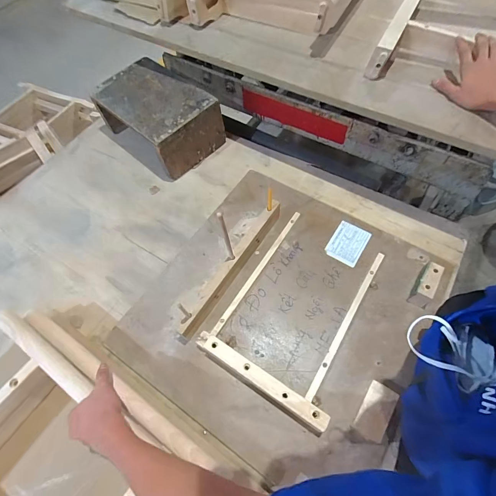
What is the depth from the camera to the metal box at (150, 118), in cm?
86.3
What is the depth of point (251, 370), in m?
0.602
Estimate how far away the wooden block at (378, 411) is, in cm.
53.6
